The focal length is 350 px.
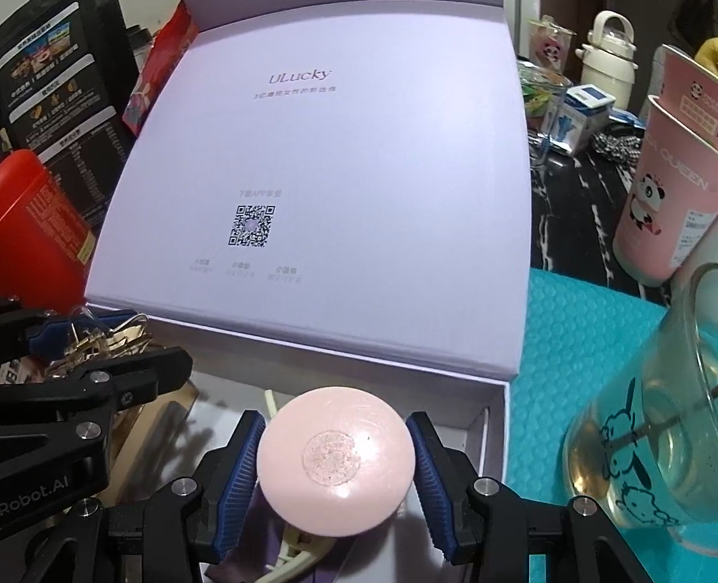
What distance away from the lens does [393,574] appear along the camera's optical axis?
11.1 centimetres

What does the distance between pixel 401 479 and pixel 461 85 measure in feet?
0.53

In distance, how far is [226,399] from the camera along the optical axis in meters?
0.17

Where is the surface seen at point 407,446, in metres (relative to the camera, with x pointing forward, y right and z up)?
(0.096, 0.015, -0.046)

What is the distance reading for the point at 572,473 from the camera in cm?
12.0

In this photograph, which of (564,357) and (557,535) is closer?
(557,535)

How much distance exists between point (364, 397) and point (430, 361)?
27 mm

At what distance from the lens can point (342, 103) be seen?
0.477 ft

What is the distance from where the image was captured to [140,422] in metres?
0.13

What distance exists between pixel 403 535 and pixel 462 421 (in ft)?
0.19

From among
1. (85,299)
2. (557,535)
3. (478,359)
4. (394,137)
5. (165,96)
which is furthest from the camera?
(165,96)

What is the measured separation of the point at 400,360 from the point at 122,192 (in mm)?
180

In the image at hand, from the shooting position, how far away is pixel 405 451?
95 millimetres

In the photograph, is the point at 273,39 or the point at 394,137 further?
the point at 273,39

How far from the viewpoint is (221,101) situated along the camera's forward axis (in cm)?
16.3

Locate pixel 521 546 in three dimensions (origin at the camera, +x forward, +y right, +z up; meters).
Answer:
(0.051, 0.035, -0.051)

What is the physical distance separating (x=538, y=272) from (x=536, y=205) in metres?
0.11

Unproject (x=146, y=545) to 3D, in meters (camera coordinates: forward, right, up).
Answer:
(0.046, -0.043, -0.051)

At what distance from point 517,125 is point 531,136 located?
0.25 m

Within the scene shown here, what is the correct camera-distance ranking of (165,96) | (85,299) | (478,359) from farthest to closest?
1. (165,96)
2. (85,299)
3. (478,359)

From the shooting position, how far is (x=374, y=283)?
0.12 metres

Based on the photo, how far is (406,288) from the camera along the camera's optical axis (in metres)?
0.12

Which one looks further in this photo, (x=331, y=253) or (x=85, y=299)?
(x=85, y=299)
